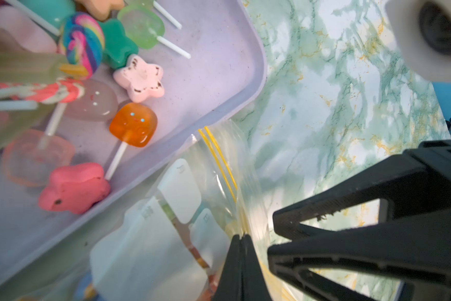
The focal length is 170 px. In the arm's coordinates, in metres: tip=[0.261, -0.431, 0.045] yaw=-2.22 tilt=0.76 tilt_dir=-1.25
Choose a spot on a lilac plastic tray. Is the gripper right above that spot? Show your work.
Lilac plastic tray: pixel (213, 83)
Spot straight below the gripper: (218, 228)
Gap right in the image ~ -0.007 m
Gap up in the image ~ 0.097 m
Image right, in the arm's axes = (cos(yaw), sin(yaw)) = (cos(-2.22), sin(-2.22)) = (-0.605, -0.797)
Image up, in the arm's axes = (-sin(yaw), cos(yaw)) = (0.797, -0.605)
Move = gap right * image right + gap up * image up = -0.007 * (-0.605, -0.797) + 0.097 * (0.797, -0.605) = (0.082, -0.053) m
Goal = tip + move = (0.261, -0.431) + (0.082, -0.053) = (0.343, -0.484) m
Distance to move = sqrt(0.082**2 + (-0.053)**2) = 0.098 m
Lined up (within 0.02 m)? 0.098 >= 0.02, so no
